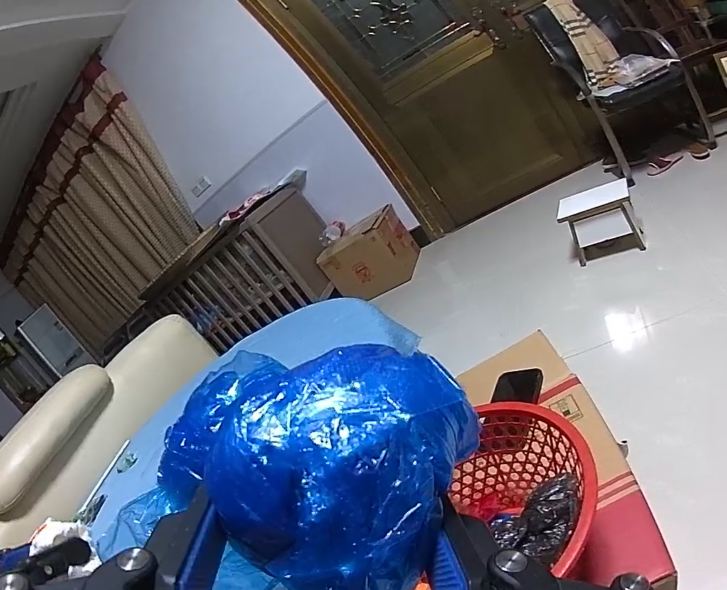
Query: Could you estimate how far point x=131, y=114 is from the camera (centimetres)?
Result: It's 270 centimetres away.
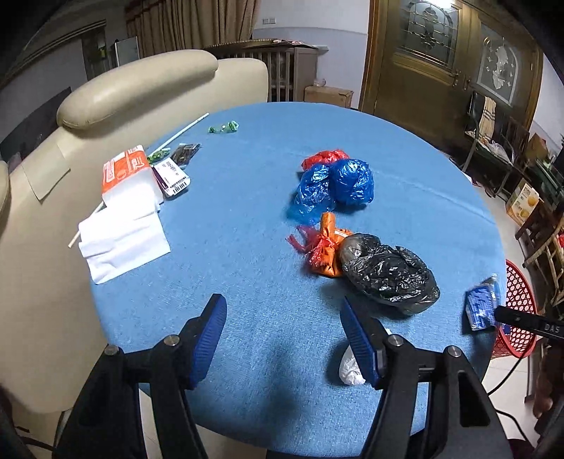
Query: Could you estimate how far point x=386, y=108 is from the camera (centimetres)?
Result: It's 191 centimetres away.
